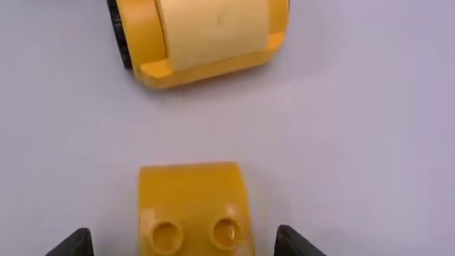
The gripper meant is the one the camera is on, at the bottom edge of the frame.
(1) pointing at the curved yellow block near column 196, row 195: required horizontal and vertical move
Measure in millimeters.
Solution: right 3, up 17
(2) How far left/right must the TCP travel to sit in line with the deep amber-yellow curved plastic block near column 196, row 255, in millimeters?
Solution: right 3
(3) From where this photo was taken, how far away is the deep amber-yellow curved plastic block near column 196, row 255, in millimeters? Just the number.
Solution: 82
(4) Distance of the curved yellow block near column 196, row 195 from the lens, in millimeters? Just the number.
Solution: 89
